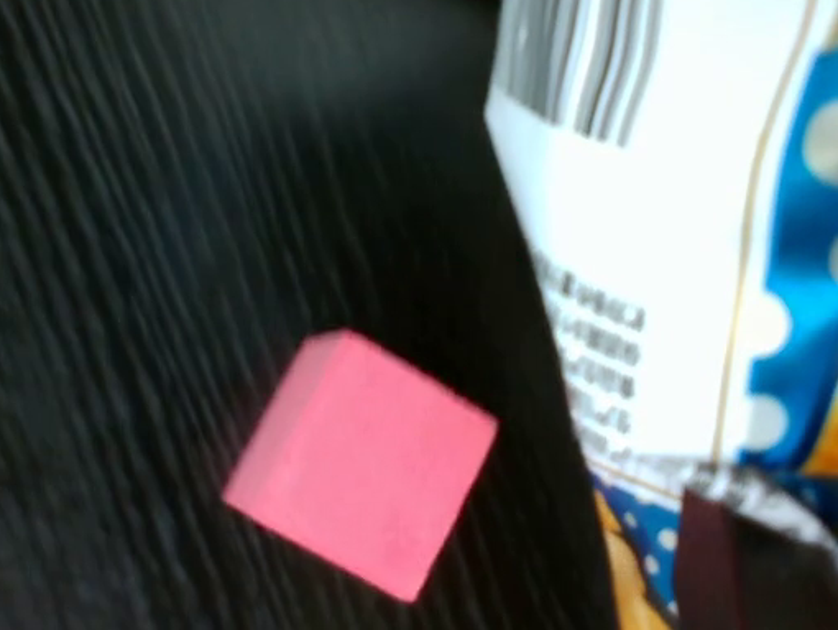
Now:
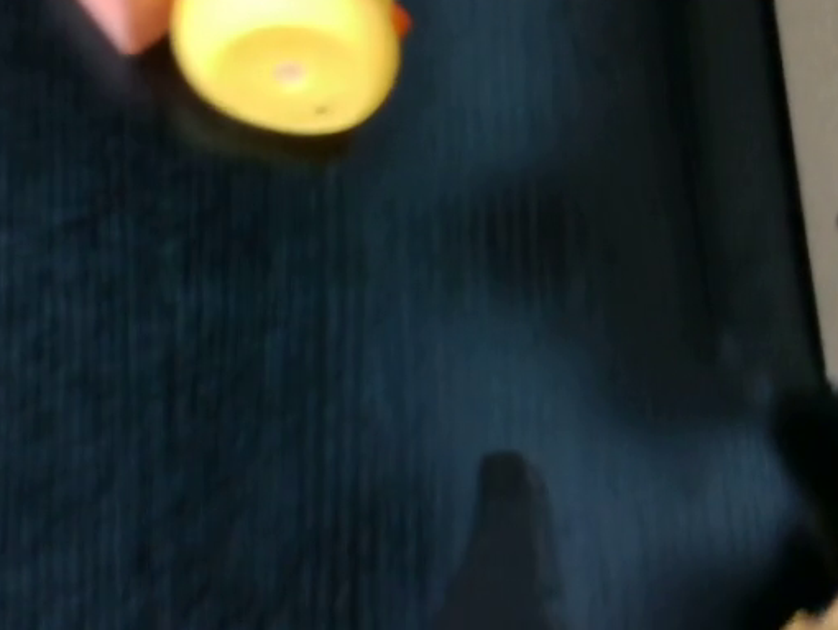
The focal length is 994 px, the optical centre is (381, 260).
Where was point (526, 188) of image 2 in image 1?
out of view
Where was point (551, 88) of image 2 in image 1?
out of view
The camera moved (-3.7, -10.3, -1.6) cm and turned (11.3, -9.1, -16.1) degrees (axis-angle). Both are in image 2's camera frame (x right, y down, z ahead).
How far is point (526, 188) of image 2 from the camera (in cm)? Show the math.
Same point in image 1: out of view, so can't triangulate
Depth: about 25.6 cm
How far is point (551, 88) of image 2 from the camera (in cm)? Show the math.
Same point in image 1: out of view, so can't triangulate
Depth: about 26.3 cm
